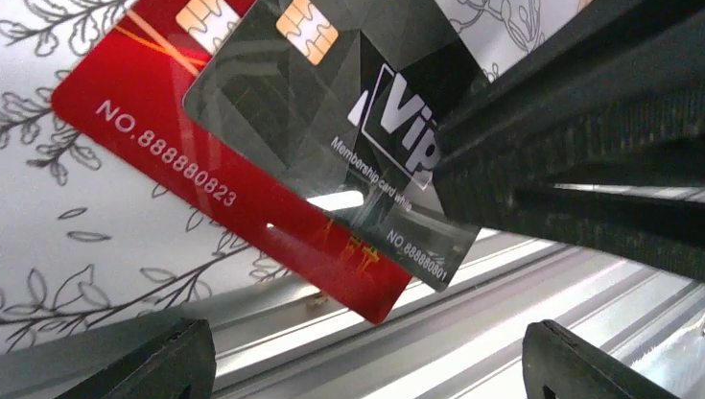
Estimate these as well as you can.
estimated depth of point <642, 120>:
0.06 metres
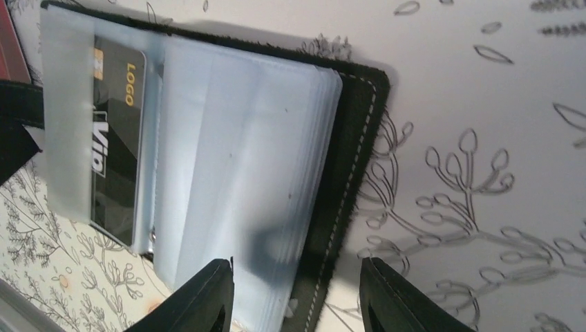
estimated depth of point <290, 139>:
0.09 metres
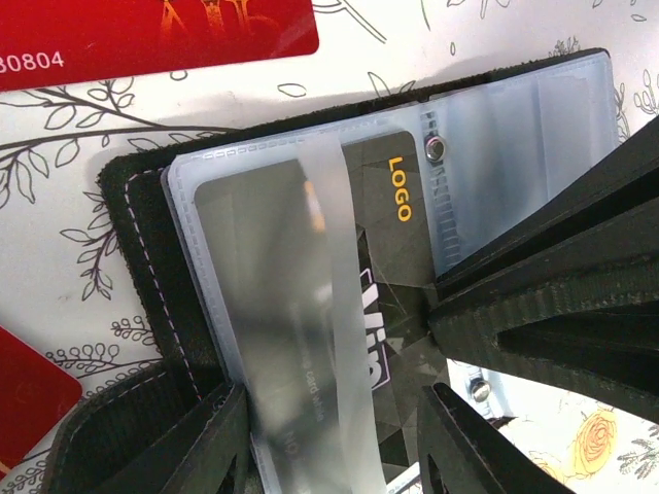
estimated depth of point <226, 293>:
0.09 metres
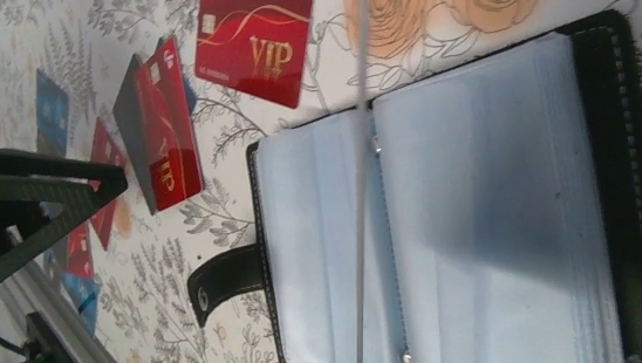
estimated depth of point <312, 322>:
0.19 metres
